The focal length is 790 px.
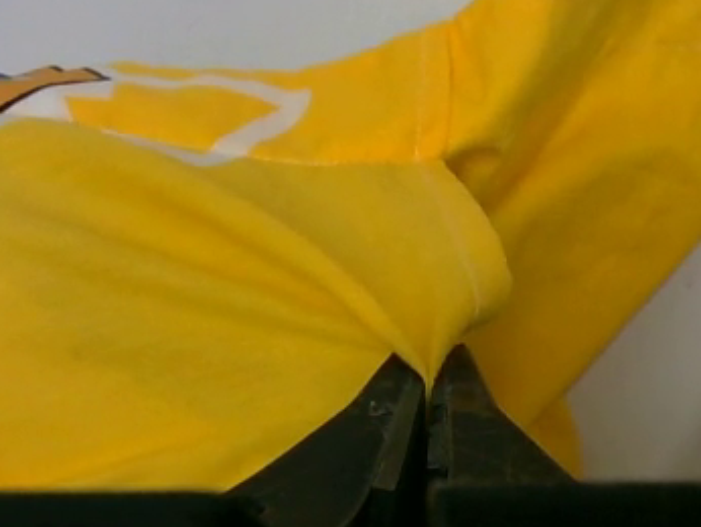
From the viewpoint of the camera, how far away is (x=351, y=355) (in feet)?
0.631

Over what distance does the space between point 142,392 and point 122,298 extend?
0.024 m

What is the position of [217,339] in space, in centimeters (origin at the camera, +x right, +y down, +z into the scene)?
(-3.2, 1.9, 20.4)

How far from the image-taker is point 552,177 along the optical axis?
0.231 meters

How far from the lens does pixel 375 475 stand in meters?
0.088

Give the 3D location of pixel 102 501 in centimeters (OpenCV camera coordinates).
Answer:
(-1.1, 1.1, 3.7)

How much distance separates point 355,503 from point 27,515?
0.045 meters

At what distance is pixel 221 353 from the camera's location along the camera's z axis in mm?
203

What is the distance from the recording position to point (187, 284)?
20.6cm

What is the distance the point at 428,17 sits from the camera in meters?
0.318

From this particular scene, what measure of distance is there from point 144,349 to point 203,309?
0.019 m

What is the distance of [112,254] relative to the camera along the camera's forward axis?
211 millimetres

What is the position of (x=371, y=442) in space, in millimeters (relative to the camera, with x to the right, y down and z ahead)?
(3, 22, 97)

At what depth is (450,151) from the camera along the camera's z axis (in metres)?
0.223

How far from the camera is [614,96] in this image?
23.4 centimetres

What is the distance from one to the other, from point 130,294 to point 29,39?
233mm
